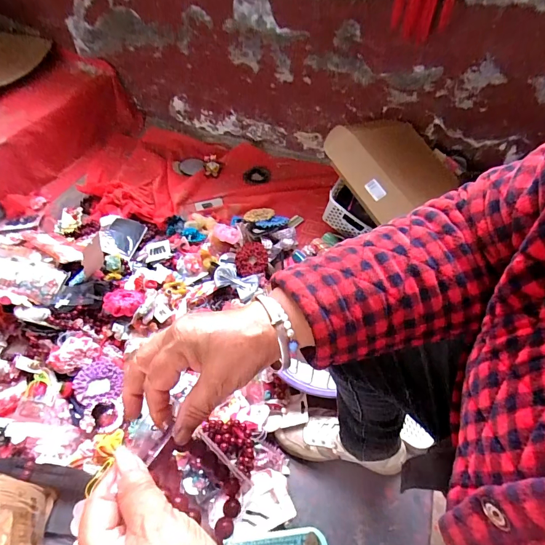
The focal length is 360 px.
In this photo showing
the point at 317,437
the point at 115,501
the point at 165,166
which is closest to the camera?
the point at 115,501

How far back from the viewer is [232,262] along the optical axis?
1001mm

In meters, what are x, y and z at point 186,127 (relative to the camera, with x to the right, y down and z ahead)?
(-0.373, -0.629, 1.562)

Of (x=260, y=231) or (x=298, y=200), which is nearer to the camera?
(x=260, y=231)

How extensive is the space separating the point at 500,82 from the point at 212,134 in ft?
3.37

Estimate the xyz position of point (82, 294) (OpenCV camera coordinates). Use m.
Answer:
(-0.454, 0.054, 0.862)

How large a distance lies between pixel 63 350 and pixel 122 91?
1.27 m

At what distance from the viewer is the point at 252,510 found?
24.09 inches

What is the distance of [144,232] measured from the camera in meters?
1.11

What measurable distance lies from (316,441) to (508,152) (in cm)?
95.6

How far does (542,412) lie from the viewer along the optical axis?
0.630 ft

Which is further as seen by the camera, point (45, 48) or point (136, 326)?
point (45, 48)

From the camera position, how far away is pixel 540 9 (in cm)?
79.5

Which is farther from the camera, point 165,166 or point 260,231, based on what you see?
point 165,166

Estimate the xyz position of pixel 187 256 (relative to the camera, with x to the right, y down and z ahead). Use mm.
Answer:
(-229, -44, 977)

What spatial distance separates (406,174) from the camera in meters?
1.12

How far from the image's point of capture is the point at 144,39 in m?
1.41

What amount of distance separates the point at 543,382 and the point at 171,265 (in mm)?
900

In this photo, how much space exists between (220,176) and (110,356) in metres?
0.73

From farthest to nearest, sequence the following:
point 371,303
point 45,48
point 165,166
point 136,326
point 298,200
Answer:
point 45,48
point 165,166
point 298,200
point 136,326
point 371,303

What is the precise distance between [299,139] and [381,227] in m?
1.12

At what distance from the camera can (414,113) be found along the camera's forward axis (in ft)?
3.59

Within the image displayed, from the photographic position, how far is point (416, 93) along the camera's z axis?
103.7 centimetres
